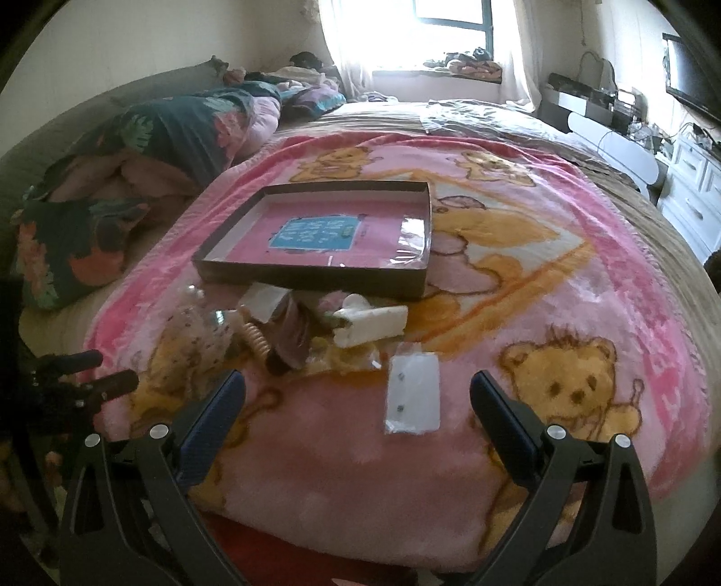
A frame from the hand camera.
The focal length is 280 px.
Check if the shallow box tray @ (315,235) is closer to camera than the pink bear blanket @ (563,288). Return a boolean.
false
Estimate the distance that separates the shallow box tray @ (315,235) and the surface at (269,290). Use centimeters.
Looks like 13.7 centimeters.
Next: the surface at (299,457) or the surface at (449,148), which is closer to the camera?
The surface at (299,457) is nearer the lens.
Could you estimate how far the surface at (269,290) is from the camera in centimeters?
Maybe 27.8 centimeters.
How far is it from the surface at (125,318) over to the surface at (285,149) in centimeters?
My estimate is 59.9 centimeters.
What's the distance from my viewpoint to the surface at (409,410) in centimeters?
The surface at (409,410) sits about 19.0 centimeters away.
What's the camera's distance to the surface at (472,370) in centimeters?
The surface at (472,370) sits about 21.7 centimeters away.
